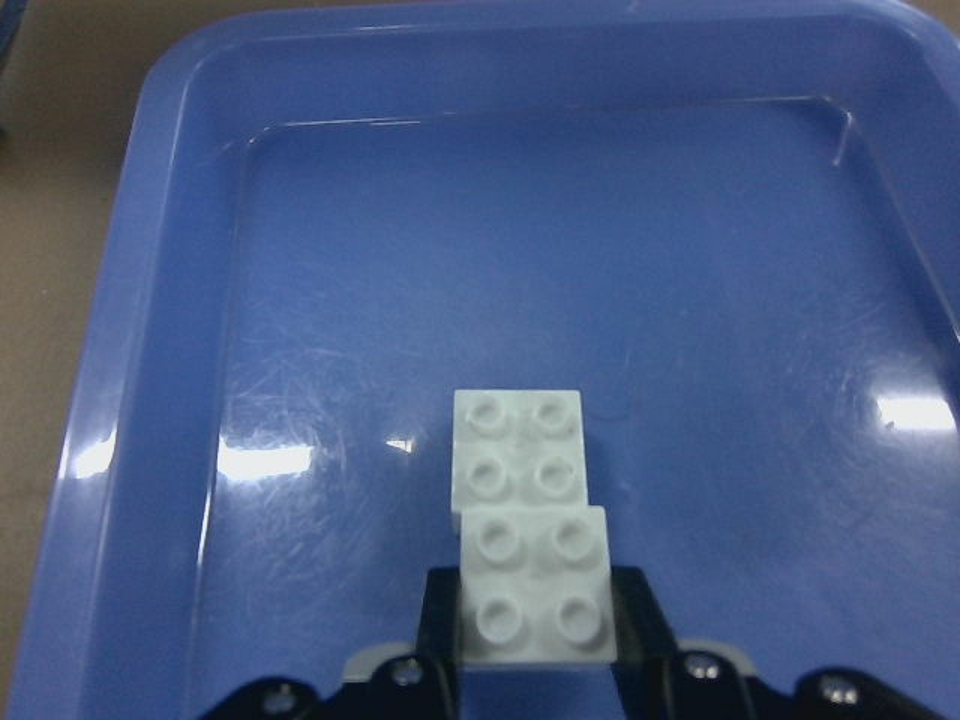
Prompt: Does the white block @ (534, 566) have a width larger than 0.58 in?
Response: yes

